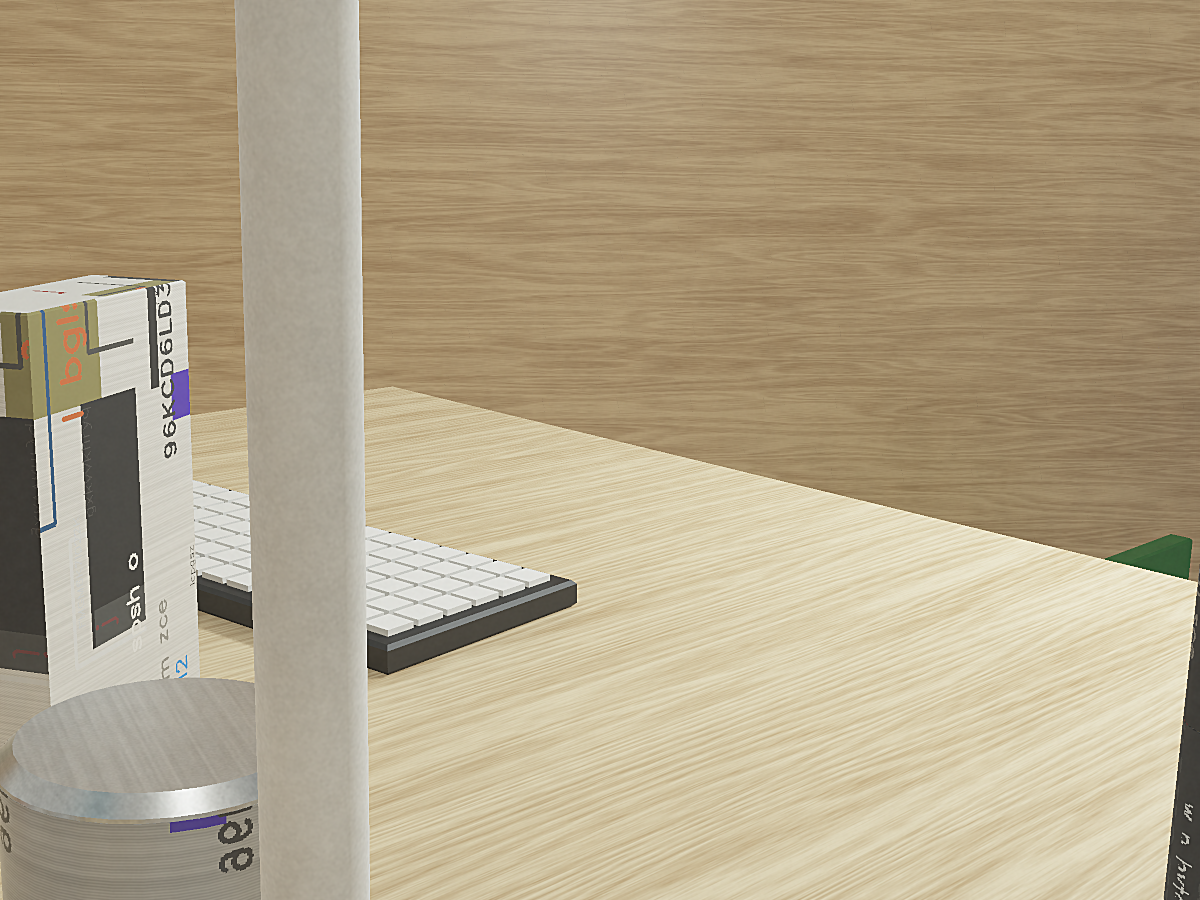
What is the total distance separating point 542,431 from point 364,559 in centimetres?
98.8

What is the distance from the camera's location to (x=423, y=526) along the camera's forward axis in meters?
0.938

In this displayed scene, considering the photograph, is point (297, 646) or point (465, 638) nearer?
point (297, 646)

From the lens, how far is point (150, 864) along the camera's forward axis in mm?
332

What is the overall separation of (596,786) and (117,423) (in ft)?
0.712

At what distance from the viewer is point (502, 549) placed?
89.5cm

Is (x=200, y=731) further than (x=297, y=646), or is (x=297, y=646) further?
(x=200, y=731)

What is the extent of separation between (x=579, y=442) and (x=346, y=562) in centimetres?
95.8

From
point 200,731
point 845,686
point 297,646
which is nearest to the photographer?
point 297,646

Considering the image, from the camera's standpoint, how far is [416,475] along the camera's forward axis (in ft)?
3.468

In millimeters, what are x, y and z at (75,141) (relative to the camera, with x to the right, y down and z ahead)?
(-997, -586, 3053)

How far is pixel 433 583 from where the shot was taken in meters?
0.777

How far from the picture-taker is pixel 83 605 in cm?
54.2

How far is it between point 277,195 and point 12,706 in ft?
1.286

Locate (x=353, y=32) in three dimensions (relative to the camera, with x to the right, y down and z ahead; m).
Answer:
(-0.030, -0.050, 0.193)

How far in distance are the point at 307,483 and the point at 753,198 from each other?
310.7 cm

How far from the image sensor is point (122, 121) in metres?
3.056

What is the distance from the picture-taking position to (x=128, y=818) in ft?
1.081

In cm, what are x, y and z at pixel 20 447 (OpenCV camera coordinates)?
(-18.4, -0.1, 51.1)

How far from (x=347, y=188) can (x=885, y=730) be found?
1.651 feet

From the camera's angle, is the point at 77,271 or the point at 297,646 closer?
the point at 297,646

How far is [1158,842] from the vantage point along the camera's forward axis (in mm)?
562

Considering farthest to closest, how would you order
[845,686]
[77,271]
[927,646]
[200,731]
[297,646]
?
1. [77,271]
2. [927,646]
3. [845,686]
4. [200,731]
5. [297,646]
